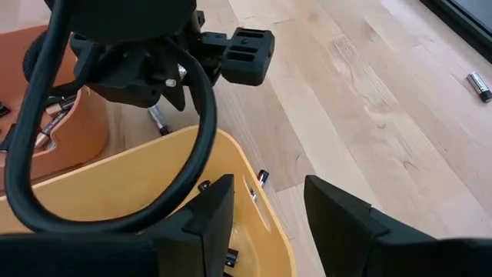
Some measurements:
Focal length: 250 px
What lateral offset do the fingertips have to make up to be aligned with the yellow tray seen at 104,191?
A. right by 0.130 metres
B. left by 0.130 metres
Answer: B
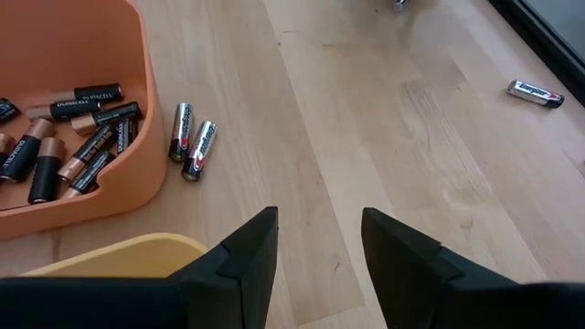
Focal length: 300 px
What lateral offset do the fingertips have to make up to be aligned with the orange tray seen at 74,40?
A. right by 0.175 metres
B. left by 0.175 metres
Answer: B
